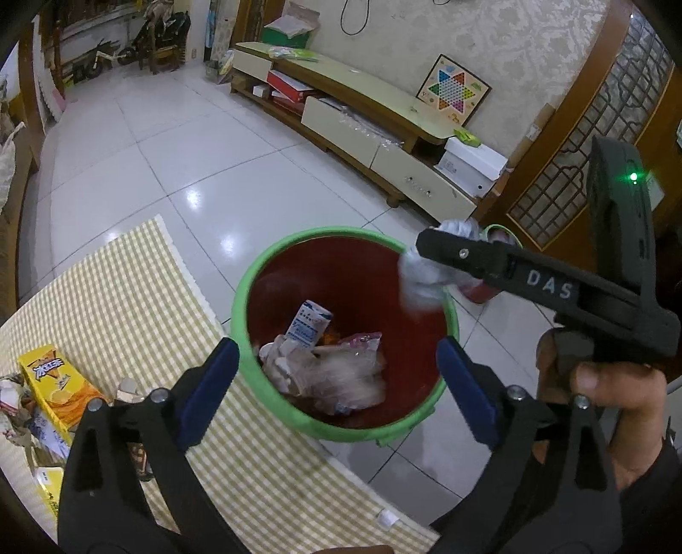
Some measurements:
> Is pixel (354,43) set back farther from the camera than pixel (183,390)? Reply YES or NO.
YES
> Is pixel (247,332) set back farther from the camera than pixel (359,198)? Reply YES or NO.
NO
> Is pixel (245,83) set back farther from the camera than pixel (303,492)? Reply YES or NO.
YES
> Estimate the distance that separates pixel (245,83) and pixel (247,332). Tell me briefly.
They're about 178.1 cm apart.
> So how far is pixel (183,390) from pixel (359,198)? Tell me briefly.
Somewhere around 110.6 cm.
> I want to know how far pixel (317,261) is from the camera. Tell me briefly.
Roughly 34.1 cm.
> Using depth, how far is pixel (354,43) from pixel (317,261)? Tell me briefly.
I get 153.0 cm.
